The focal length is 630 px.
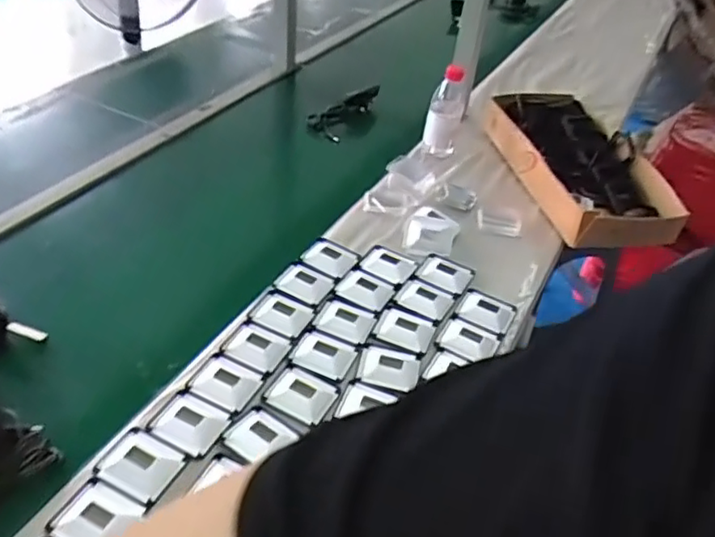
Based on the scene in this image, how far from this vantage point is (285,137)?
1.32m

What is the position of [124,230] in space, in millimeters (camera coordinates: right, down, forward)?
(-488, -79, 1313)

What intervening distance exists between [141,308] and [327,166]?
51.1cm

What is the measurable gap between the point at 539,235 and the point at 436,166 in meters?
0.30

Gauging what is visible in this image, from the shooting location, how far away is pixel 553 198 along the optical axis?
1.11m

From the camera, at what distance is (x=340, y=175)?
1.36m

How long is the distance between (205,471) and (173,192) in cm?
77.5

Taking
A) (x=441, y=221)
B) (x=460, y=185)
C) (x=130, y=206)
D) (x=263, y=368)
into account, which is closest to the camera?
(x=263, y=368)

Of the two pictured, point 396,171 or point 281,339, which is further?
point 396,171

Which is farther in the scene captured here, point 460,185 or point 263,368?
point 460,185

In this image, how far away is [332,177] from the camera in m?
1.36

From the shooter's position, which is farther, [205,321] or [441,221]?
[205,321]

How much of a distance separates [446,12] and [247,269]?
3.007 feet

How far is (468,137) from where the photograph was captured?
128.8 centimetres

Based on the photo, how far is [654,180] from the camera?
4.208 ft

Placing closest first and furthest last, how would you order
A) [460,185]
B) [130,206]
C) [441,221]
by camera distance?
[441,221], [460,185], [130,206]

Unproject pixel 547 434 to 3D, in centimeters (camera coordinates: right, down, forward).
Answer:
(5.3, 4.6, 17.6)

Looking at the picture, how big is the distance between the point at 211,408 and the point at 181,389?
2.15 inches

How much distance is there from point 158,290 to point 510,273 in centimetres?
76.1

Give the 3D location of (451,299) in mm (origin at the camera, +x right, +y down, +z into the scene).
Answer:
(141, 47, 941)

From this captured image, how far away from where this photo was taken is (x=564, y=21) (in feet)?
7.19

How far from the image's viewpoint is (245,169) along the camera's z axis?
52.74 inches

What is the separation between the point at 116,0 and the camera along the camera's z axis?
1.73m
